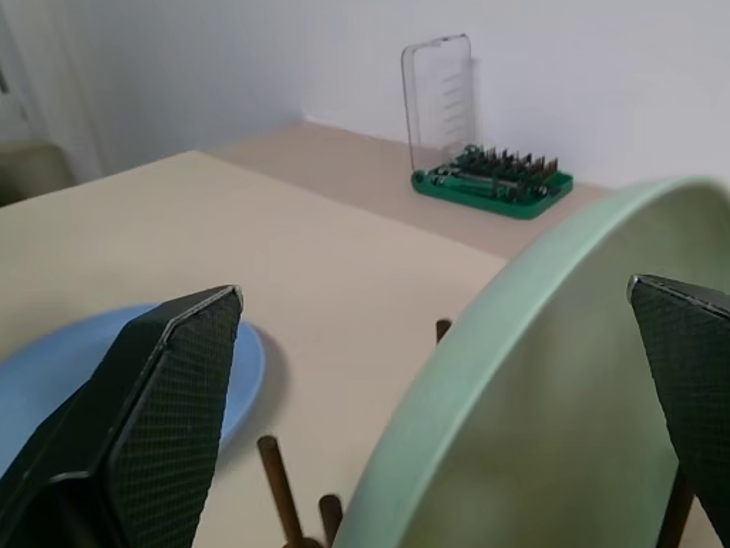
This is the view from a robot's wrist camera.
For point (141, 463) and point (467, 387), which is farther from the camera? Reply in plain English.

In this photo, of point (141, 463) and point (467, 387), the more distant one is point (467, 387).

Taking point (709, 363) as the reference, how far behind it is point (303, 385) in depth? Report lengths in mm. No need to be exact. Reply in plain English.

The additional distance from the camera to point (303, 385), beyond point (709, 363), is 290 millimeters.

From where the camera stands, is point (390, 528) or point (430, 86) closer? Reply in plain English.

Of point (390, 528) and point (430, 86), the shallower in depth is point (390, 528).

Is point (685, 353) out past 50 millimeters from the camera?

yes

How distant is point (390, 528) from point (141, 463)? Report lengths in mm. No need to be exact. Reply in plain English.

Taking depth into account, point (141, 463) and point (390, 528) are 38 millimeters apart.

